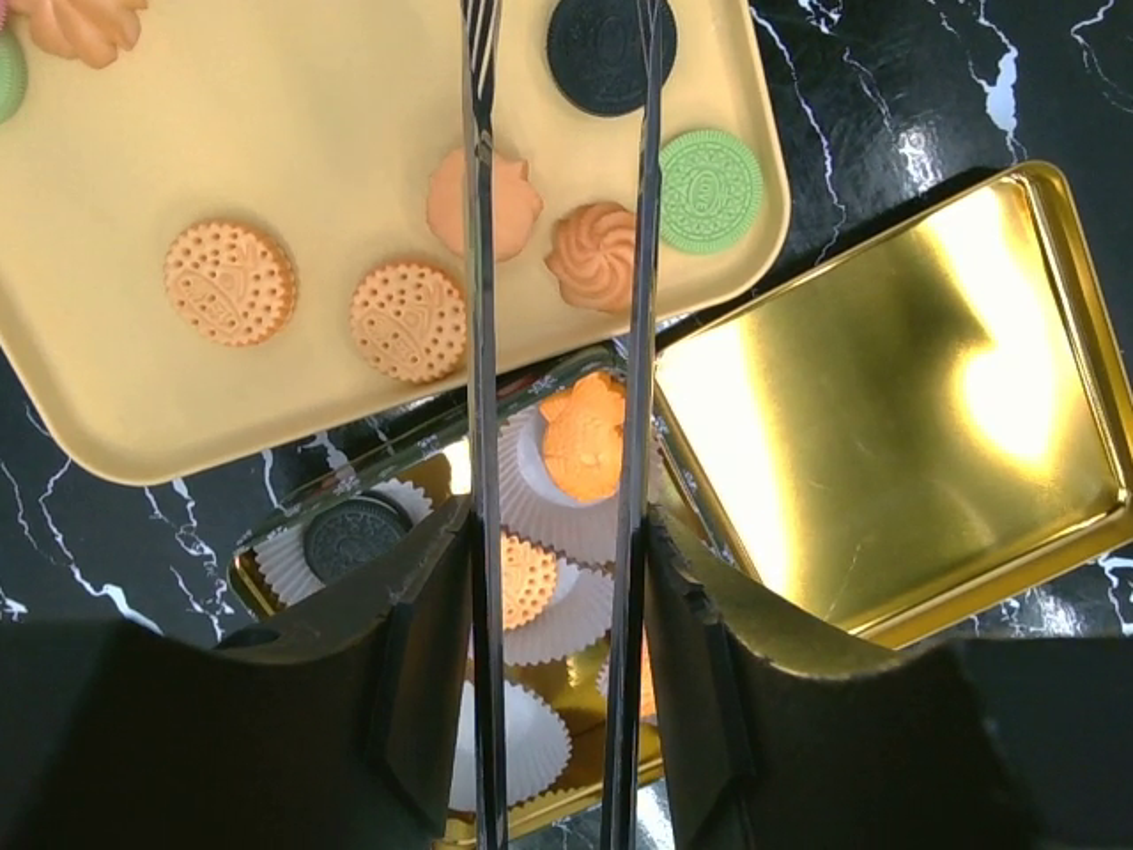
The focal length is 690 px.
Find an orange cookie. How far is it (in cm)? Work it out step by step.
Location: (231, 278)
Endpoints: (182, 233), (279, 329)
Apparent size = sqrt((279 - 182)^2 + (329 - 233)^2) = 136 px
True size: about 4.9 cm
Depth = focal length * true size / apparent size = 690 * 4.9 / 136 = 24.9 cm
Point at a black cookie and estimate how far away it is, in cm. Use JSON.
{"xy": [360, 530], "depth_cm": 28.7}
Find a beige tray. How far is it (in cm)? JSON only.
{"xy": [296, 115], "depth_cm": 25.4}
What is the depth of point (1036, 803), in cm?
3.2
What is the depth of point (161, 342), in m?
0.279
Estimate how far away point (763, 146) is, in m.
0.253
